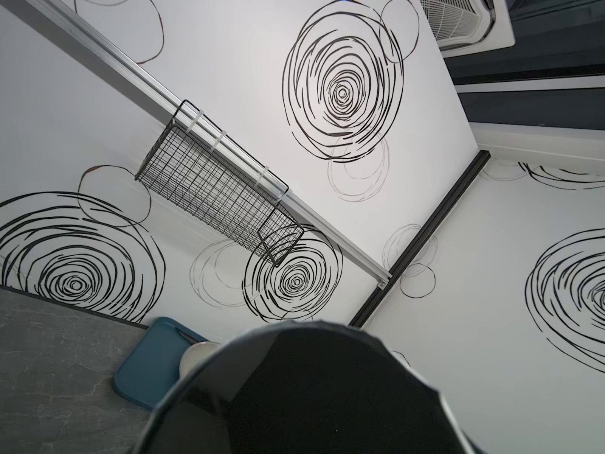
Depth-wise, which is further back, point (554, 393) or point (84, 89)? Point (554, 393).
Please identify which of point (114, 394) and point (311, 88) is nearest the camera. Point (114, 394).
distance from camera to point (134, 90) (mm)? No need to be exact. 458 mm.
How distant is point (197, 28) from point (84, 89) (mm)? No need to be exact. 213 mm.
